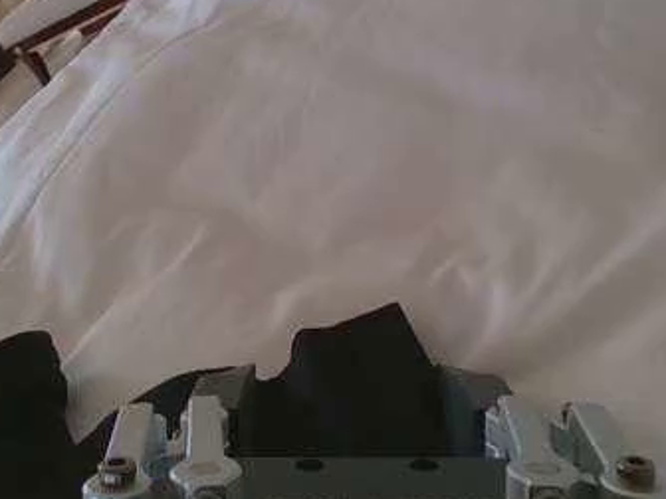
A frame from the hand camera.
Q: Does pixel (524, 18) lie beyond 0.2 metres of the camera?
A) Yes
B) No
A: A
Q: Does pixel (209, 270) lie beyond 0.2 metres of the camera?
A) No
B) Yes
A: B
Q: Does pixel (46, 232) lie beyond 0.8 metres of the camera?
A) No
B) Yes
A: A
